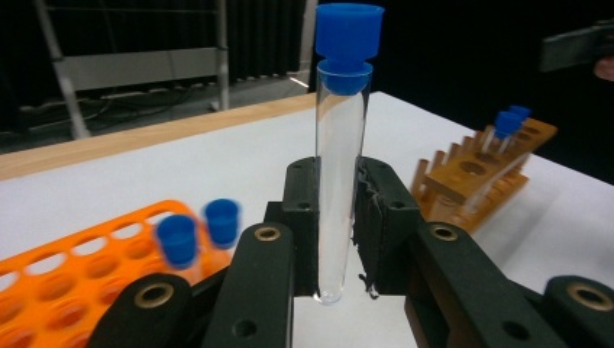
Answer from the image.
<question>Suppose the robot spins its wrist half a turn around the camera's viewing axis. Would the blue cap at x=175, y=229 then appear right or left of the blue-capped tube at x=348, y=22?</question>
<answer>Right</answer>
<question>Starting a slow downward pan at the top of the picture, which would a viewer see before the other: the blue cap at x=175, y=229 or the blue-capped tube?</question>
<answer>The blue-capped tube</answer>
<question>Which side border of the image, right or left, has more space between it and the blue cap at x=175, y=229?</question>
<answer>Right</answer>
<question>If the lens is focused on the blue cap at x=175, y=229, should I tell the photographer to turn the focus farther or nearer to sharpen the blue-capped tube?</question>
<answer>Nearer</answer>
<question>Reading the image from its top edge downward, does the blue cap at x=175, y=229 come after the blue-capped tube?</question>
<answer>Yes</answer>
